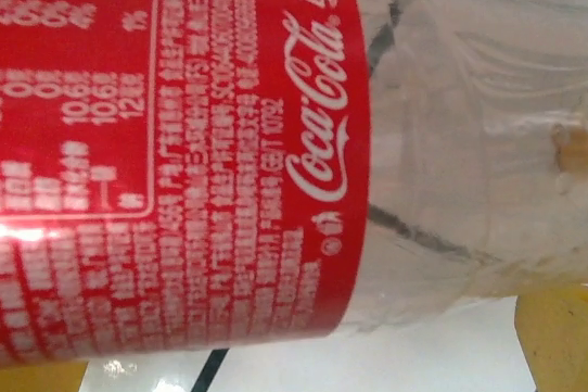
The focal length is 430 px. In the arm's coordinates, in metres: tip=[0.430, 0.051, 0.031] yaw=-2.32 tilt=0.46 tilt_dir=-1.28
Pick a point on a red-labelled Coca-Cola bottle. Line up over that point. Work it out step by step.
Red-labelled Coca-Cola bottle: at (165, 152)
Where the gripper would land: (286, 274)
Offset right in the image ~ -0.026 m
Offset up in the image ~ 0.038 m
Image right, in the arm's axes = (cos(yaw), sin(yaw)) = (cos(-2.32), sin(-2.32)) = (-0.681, -0.732)
Image up, in the arm's axes = (-sin(yaw), cos(yaw)) = (0.732, -0.681)
Move = offset right * image right + offset up * image up = -0.026 * (-0.681, -0.732) + 0.038 * (0.732, -0.681) = (0.046, -0.007) m
Target = tip + move = (0.430, 0.051) + (0.046, -0.007) = (0.476, 0.044) m
Length of the move = sqrt(0.046**2 + (-0.007)**2) = 0.047 m
Already lined up (within 0.02 m)? 0.047 >= 0.02, so no
